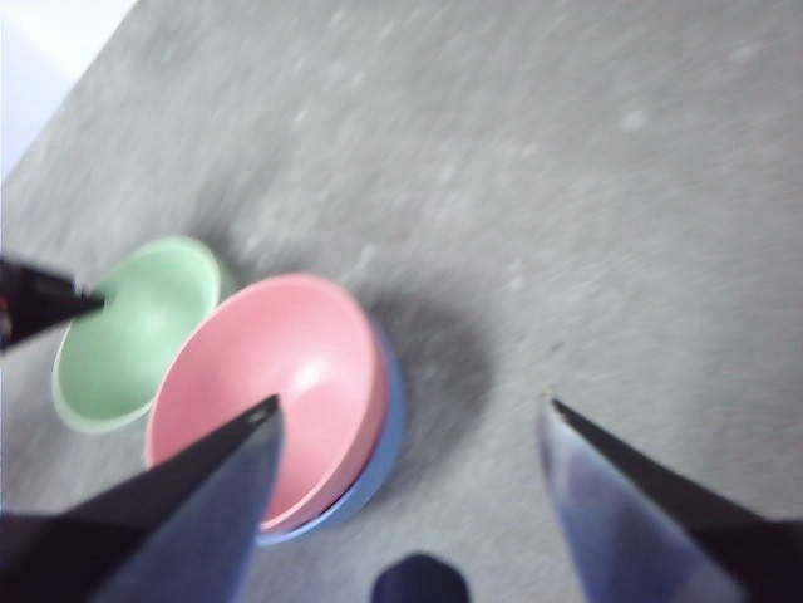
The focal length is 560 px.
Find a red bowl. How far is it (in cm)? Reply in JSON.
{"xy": [282, 378], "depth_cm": 38.7}
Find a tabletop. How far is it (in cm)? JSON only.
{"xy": [602, 189], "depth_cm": 39.4}
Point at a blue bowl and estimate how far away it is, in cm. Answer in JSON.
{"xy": [378, 459], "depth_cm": 30.0}
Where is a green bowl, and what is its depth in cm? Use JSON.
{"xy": [132, 327], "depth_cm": 47.1}
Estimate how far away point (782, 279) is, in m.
0.323
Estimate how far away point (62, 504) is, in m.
0.462
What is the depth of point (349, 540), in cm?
35.4
